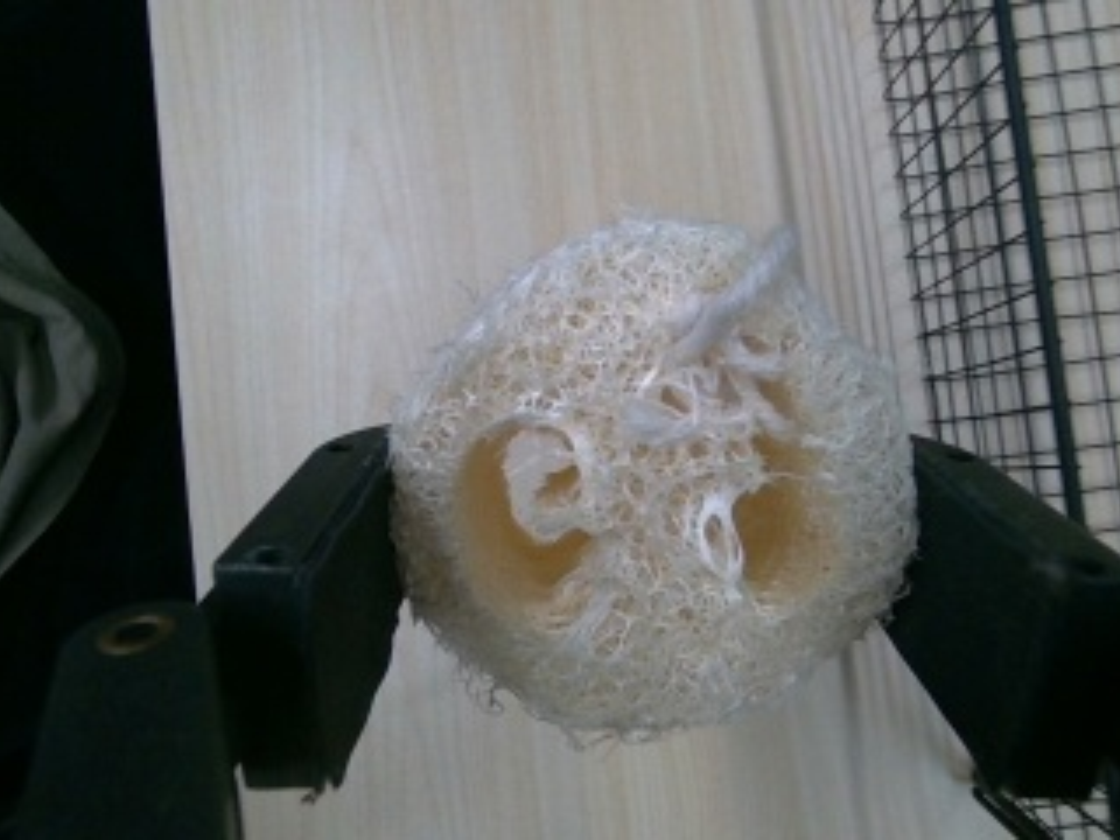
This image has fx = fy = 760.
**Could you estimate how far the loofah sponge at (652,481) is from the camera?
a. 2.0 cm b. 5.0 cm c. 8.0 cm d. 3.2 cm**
c

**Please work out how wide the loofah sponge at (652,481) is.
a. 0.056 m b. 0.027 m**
a

